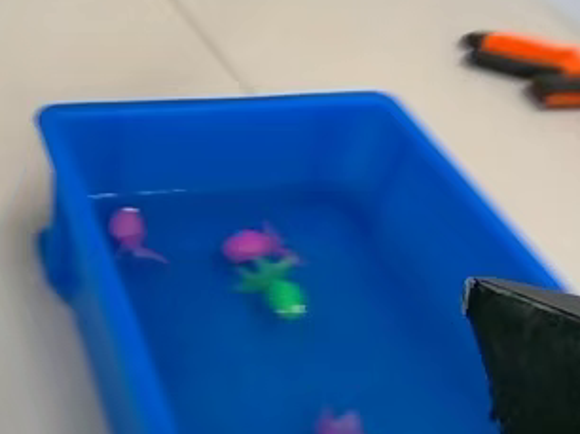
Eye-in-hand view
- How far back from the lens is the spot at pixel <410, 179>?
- The spot at pixel <410, 179> sits about 0.40 metres away.
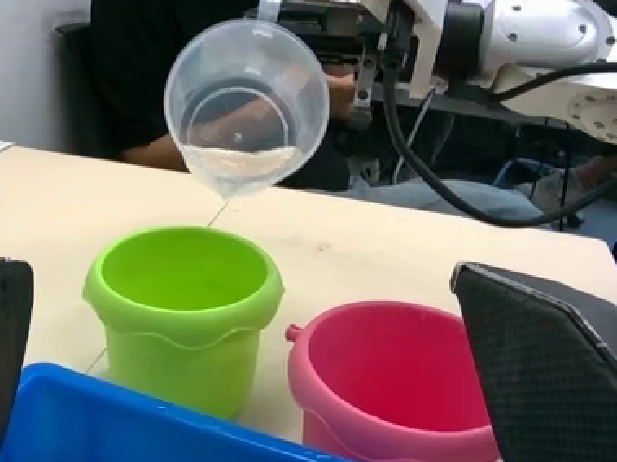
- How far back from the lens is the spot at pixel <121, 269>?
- The spot at pixel <121, 269> sits about 0.42 metres away.
